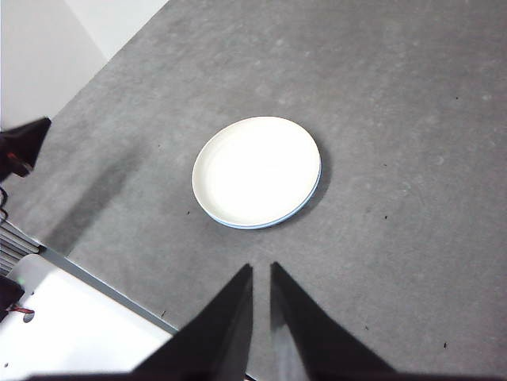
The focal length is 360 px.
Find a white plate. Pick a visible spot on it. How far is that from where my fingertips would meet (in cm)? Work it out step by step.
Where the fingertips would meet: at (262, 275), depth ≈ 12.3 cm
White plate: at (256, 174), depth ≈ 56.6 cm
Ahead = object depth - fingertip depth = 56.6 - 12.3 = 44.3 cm
Right of the fingertips ≈ -0.7 cm
Down from the fingertips ≈ -5.4 cm
Total distance = sqrt(ahead^2 + right^2 + down^2) = sqrt(44.3^2 + (-0.7)^2 + (-5.4)^2) = 44.6 cm
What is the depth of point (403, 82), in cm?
60.4
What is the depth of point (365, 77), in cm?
63.4
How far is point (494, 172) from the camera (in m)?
0.477
